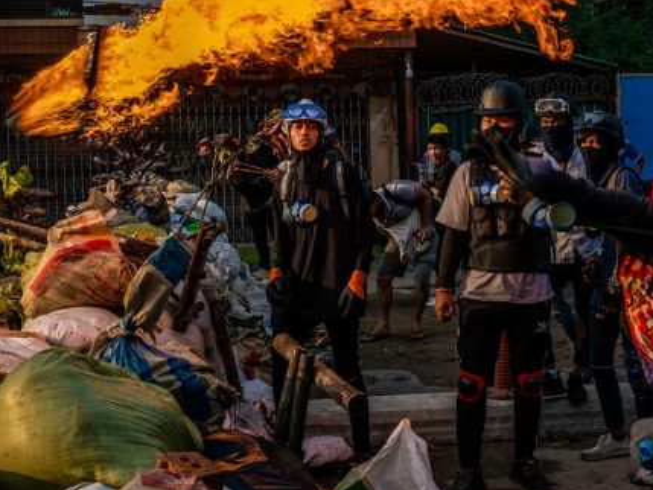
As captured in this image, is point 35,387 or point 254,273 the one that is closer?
point 35,387

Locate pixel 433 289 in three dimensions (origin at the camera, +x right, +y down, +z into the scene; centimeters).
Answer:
(115, 48, 1183)

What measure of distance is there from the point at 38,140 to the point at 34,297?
1083 cm

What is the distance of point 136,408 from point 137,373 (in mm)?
873

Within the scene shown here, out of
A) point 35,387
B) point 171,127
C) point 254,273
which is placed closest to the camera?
point 35,387

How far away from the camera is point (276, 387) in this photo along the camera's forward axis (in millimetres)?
6893

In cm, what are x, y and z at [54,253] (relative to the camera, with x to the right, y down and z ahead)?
(-158, 4, 663)

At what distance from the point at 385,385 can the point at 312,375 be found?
4.45 meters

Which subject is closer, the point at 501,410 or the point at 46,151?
the point at 501,410

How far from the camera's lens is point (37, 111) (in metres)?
11.9

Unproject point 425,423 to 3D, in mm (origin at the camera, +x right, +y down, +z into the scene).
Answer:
(641, 1146, 7149)

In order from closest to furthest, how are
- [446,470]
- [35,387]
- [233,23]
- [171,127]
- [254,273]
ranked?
[35,387], [446,470], [233,23], [254,273], [171,127]

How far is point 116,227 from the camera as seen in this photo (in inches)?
305

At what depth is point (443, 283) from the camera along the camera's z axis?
19.9ft

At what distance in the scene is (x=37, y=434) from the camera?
150 inches

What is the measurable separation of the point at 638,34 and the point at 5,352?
1762cm

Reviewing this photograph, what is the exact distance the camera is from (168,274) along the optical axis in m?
5.32

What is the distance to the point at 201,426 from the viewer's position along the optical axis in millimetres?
4628

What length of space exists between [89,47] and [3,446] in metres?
7.94

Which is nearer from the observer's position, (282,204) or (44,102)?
(282,204)

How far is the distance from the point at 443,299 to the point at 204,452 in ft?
7.61

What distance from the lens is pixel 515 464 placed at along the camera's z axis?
239 inches

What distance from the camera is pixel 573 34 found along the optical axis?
2046 centimetres
